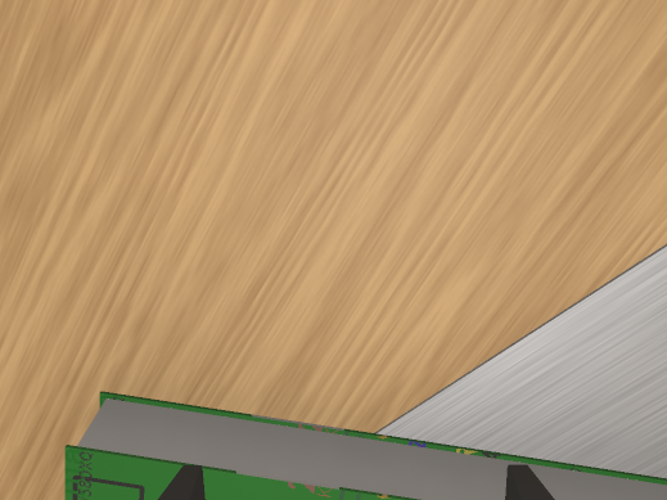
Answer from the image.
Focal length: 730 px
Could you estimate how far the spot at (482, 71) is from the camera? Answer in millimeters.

~173 millimeters

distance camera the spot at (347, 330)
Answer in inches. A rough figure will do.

~8 inches

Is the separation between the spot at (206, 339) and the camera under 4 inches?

No

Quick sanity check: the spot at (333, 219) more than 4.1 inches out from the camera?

Yes

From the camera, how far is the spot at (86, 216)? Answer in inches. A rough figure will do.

~8 inches

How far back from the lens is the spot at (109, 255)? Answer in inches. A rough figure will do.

~8 inches

